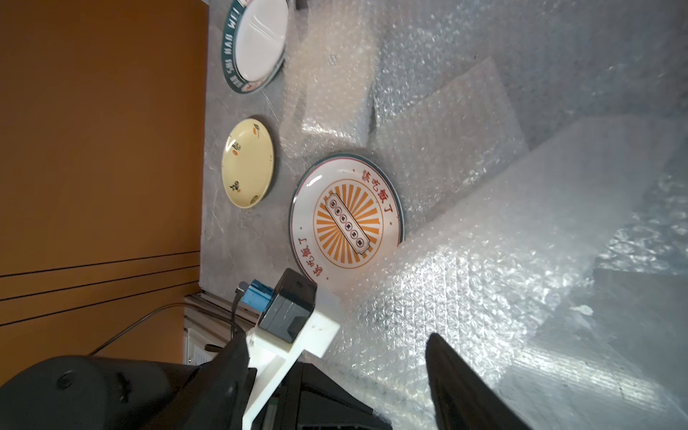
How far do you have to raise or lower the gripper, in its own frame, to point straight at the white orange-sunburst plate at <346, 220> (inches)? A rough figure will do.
Down 3in
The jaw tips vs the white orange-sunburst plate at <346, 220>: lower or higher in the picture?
Lower
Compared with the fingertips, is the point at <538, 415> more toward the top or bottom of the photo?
Bottom
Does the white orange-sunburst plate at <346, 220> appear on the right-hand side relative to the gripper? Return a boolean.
True
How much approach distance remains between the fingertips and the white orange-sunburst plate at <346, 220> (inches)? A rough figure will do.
9in
